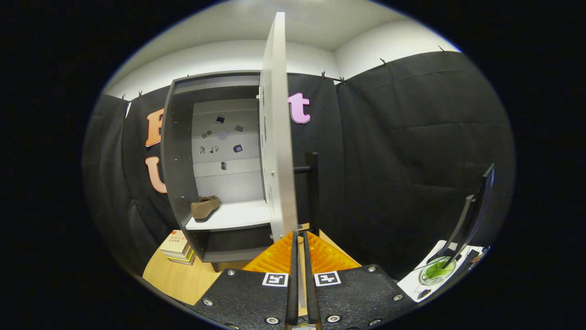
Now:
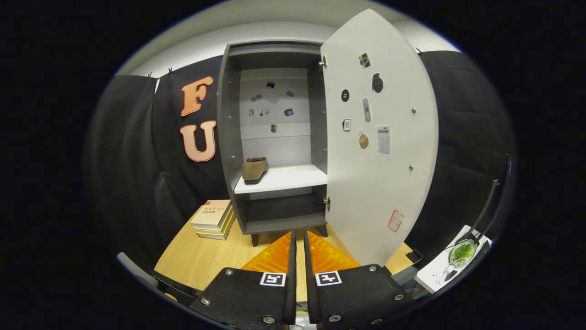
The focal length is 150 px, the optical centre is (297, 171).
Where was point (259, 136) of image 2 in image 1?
[210, 173]
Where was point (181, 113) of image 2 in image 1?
[146, 144]
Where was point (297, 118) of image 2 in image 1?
[247, 154]
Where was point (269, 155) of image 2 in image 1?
[221, 192]
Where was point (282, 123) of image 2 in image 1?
[232, 160]
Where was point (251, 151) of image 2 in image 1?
[203, 188]
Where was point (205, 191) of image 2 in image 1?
[173, 221]
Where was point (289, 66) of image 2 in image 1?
[238, 98]
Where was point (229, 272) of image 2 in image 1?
on the gripper
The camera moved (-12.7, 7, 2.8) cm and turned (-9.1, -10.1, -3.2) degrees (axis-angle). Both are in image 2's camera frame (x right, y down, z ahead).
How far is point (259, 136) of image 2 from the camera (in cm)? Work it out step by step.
In image 1: (210, 173)
Lens distortion: too large to triangulate
Depth: about 69.9 cm
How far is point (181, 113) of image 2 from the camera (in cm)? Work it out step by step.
In image 1: (146, 144)
Lens distortion: too large to triangulate
Depth: about 80.7 cm
